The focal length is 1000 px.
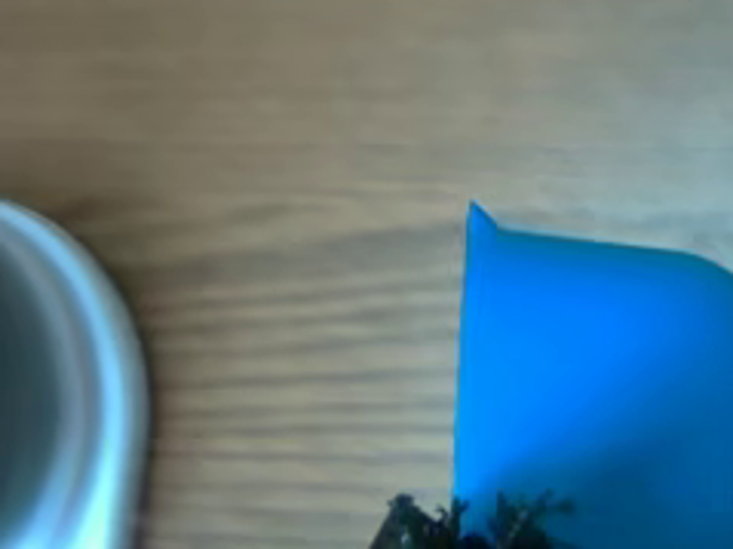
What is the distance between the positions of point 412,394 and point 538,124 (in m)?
0.094

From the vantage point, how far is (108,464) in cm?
32.8

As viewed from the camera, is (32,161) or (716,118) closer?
(716,118)

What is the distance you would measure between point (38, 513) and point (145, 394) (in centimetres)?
4.7

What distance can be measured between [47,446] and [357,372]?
93mm

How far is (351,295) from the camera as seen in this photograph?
1.073ft

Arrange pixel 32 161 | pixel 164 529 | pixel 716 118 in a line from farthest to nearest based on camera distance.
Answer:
pixel 32 161 > pixel 164 529 > pixel 716 118

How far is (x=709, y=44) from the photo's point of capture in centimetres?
29.2

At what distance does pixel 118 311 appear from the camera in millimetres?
338

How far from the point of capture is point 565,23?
12.18 inches

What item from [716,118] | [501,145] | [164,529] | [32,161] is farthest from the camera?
[32,161]

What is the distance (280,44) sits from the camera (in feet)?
1.135

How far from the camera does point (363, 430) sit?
32.1cm

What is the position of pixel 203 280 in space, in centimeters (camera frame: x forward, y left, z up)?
(34.7, 5.3, -0.2)

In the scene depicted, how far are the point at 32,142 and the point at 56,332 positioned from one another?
96 mm

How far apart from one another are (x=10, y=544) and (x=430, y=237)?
154mm

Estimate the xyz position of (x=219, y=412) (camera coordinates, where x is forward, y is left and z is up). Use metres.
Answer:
(0.340, 0.047, -0.045)

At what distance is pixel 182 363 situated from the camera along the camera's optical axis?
0.347m

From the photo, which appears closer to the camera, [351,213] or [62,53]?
[351,213]

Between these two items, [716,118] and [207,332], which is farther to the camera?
[207,332]

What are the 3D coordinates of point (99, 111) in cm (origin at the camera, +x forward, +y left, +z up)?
(37.0, 9.5, 5.9)

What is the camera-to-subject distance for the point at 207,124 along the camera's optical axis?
1.159 feet

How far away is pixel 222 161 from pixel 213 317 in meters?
0.054
